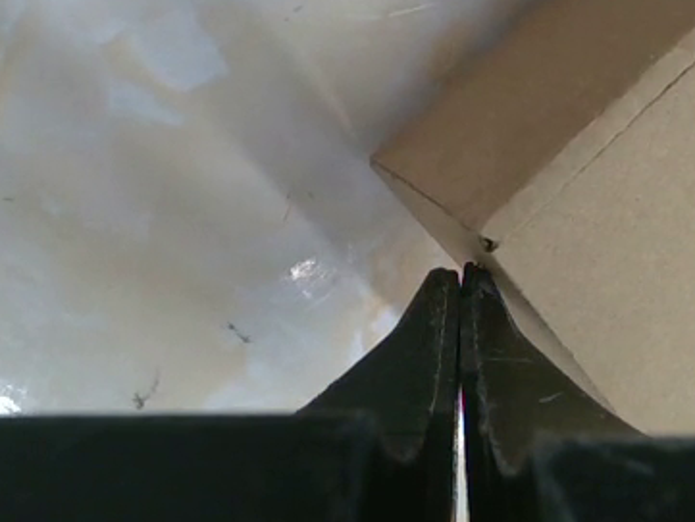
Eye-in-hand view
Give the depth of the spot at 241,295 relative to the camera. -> 16.4 centimeters
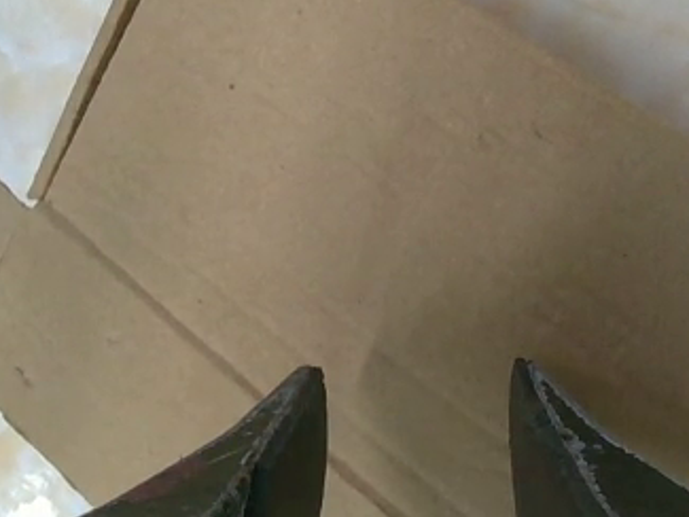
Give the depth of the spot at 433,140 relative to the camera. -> 15.7 centimeters
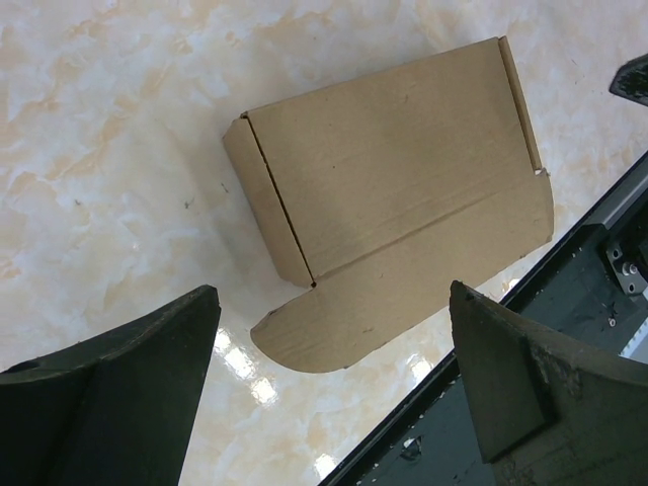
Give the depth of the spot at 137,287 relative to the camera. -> 21.7 centimeters
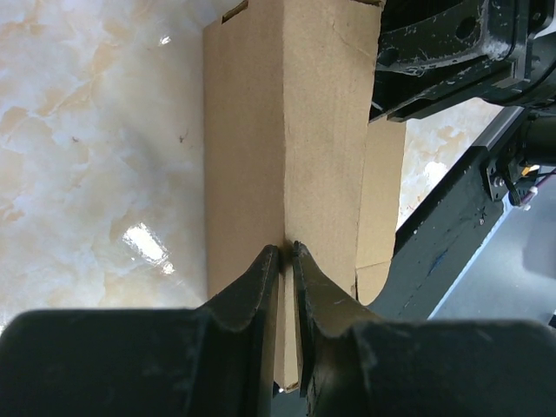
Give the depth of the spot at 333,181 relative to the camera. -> 15.1 centimeters
